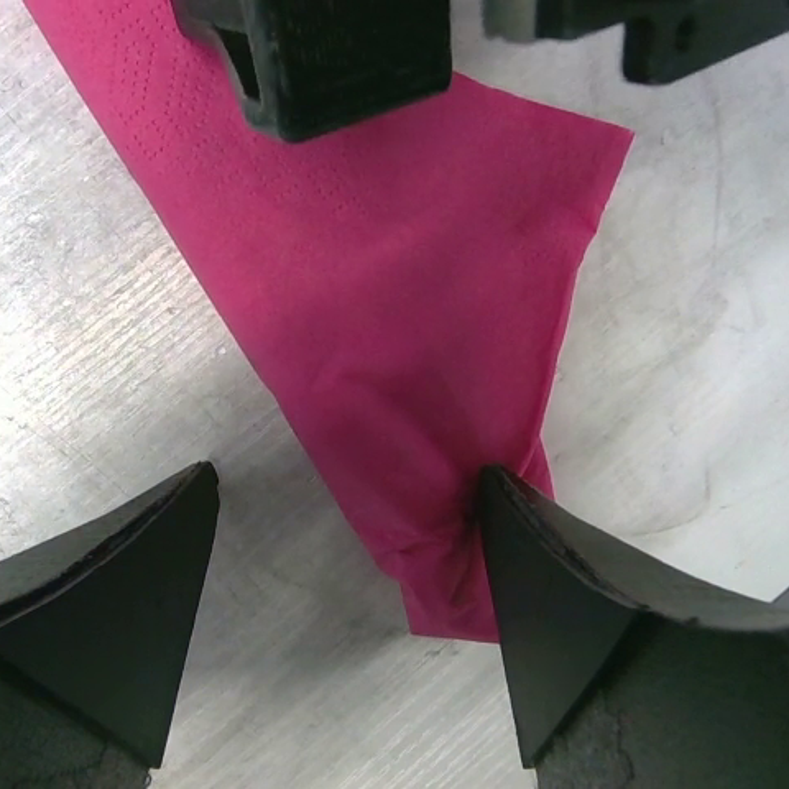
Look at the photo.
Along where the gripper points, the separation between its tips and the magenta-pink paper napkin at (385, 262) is 3 centimetres.
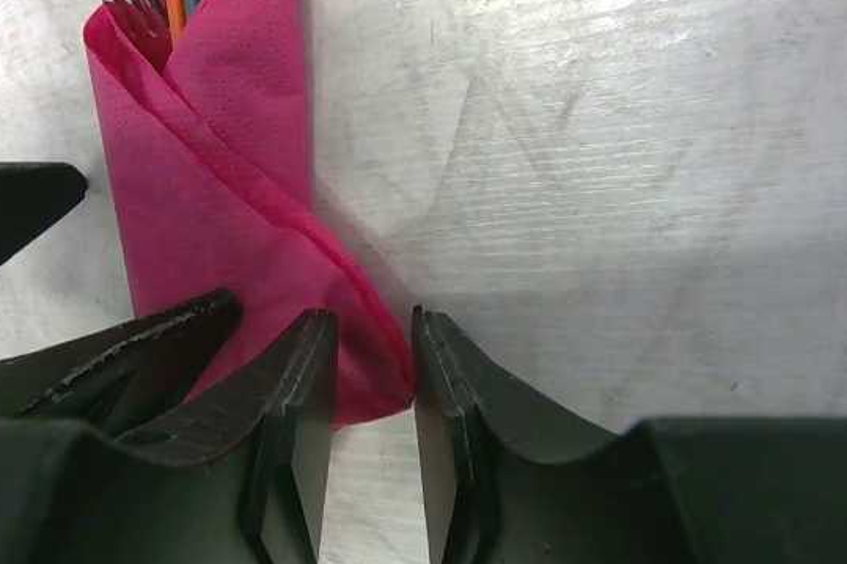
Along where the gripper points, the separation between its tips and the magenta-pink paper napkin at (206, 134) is 4 centimetres.
